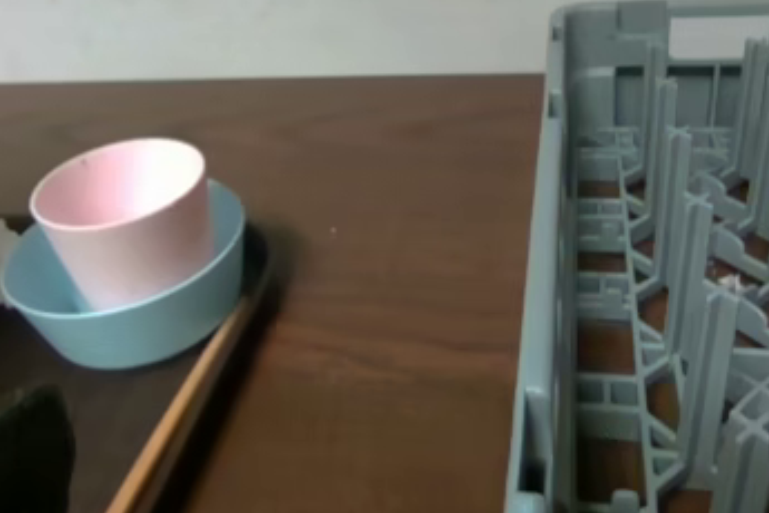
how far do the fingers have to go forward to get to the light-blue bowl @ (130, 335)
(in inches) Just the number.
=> 7.5
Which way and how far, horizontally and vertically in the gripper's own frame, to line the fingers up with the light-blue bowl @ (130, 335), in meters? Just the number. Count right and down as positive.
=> -0.127, 0.127
